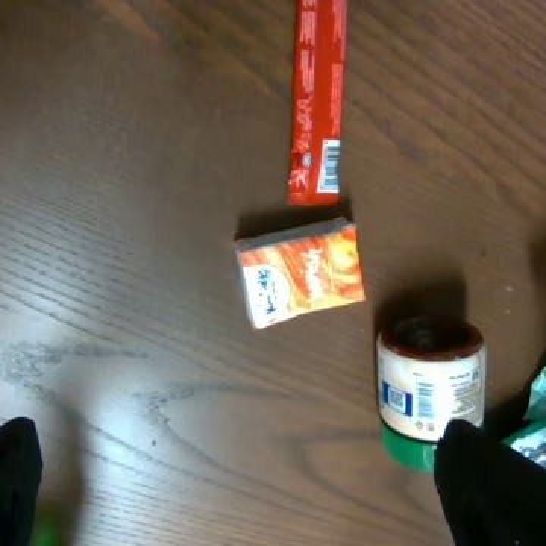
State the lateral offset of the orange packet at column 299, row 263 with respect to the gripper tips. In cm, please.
right 3.9
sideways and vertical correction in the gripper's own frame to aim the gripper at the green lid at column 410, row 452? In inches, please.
right 4.6, down 6.9
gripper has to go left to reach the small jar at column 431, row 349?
no
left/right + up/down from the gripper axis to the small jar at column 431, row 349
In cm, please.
right 12.2, down 10.3
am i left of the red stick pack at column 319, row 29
yes
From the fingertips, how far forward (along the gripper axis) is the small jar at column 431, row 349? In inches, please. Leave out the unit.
7.1
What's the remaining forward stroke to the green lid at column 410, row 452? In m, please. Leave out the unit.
0.166
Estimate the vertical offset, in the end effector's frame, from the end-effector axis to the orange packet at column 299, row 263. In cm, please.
down 5.1
